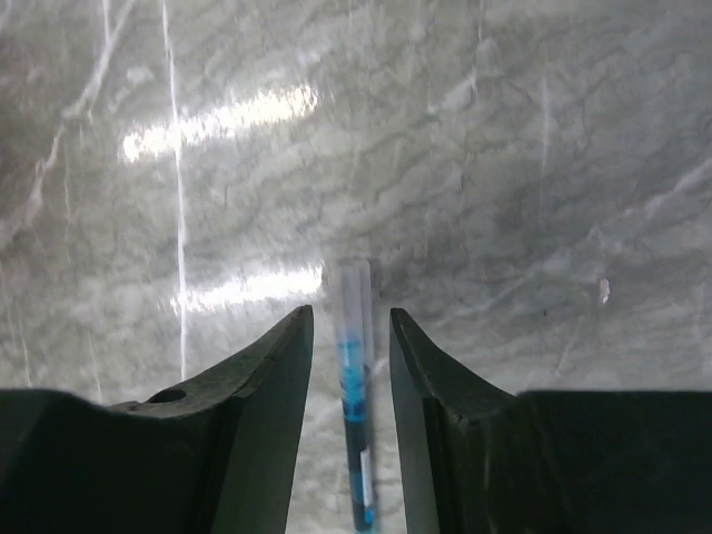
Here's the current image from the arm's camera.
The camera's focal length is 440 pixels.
14 cm — is point column 46, row 342 closer than that to the camera?
a) No
b) Yes
a
If I'm looking through this camera, how far away is point column 587, row 160?
a) 8.1 cm
b) 13.8 cm
c) 4.7 cm
b
Is point column 661, row 41 farther from the camera than point column 632, row 282?
a) No
b) Yes
a
From point column 46, row 342, how far is point column 661, row 41?
a) 10.5 cm
b) 16.4 cm
c) 25.5 cm
c
